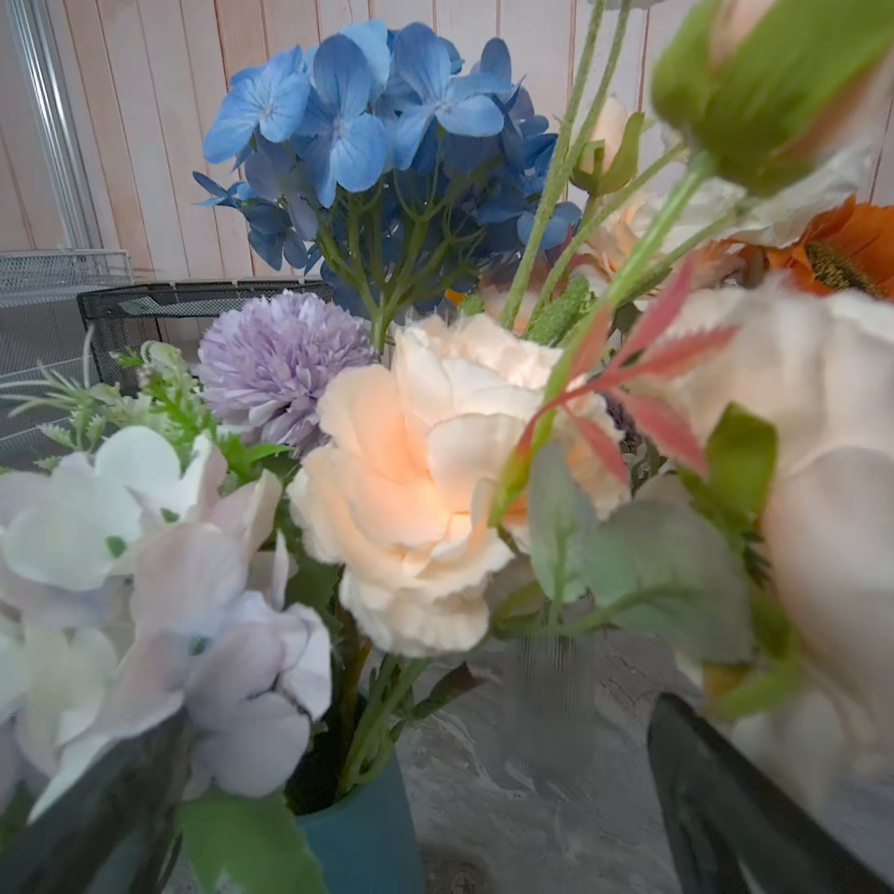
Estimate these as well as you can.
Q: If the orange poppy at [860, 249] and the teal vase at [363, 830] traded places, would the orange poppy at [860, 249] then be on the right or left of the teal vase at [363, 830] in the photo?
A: left
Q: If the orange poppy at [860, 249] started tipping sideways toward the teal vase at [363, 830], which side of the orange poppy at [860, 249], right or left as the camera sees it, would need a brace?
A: left
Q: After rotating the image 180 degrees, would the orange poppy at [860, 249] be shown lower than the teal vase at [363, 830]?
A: yes
